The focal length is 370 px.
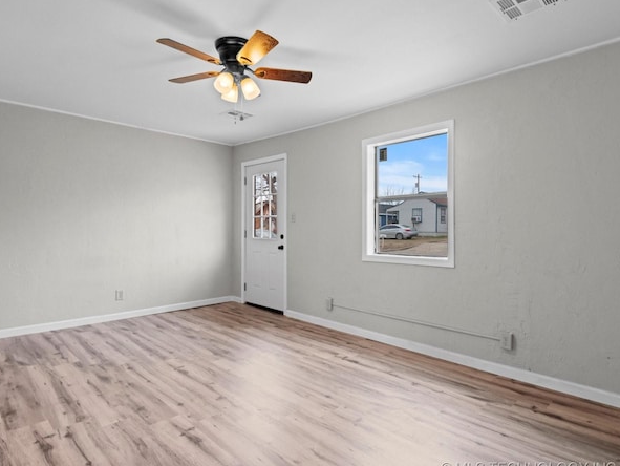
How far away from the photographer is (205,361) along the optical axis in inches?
138

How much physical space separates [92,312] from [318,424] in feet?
12.3

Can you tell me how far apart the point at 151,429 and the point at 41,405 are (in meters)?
0.96

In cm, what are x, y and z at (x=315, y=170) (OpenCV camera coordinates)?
(7, -82, 484)

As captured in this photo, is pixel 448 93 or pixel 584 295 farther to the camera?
pixel 448 93

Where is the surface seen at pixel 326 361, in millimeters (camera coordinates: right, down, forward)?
(160, 1207, 3482)

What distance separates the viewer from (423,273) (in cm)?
371

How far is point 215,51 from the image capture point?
9.49ft

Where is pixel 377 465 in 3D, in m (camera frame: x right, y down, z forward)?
(0.36, 1.23, 1.96)

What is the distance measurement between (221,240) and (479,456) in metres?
4.89

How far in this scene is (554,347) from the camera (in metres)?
2.85

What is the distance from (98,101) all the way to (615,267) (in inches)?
198

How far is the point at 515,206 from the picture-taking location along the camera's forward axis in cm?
307

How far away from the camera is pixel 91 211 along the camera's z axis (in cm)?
481

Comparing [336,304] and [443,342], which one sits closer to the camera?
[443,342]

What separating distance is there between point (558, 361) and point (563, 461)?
1047mm

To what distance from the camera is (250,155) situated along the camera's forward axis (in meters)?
5.90

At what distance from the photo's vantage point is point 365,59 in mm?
2969

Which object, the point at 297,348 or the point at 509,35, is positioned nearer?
the point at 509,35

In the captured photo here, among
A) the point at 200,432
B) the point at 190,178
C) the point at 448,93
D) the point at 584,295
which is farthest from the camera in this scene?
the point at 190,178

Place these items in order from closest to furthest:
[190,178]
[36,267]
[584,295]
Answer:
[584,295] < [36,267] < [190,178]

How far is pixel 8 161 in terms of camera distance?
4.23m

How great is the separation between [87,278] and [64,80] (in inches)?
95.3
